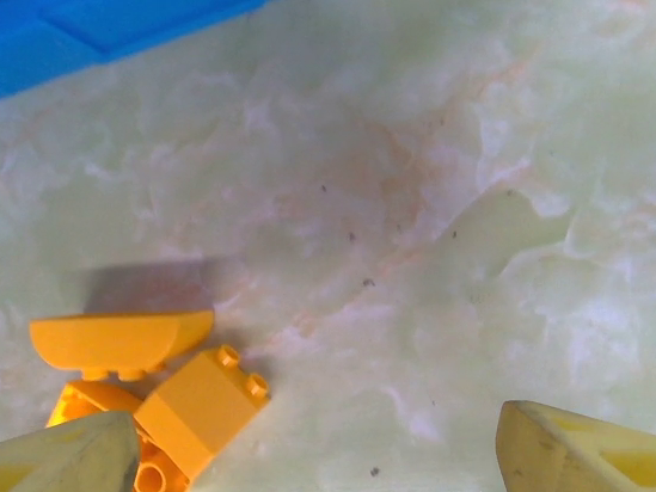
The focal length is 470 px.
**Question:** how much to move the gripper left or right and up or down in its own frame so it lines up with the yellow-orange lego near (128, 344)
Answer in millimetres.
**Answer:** It's 67 mm to the left and 31 mm down.

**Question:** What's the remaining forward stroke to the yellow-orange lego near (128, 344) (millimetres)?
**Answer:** Roughly 69 mm.

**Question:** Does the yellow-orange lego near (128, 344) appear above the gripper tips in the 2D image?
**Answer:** Yes.

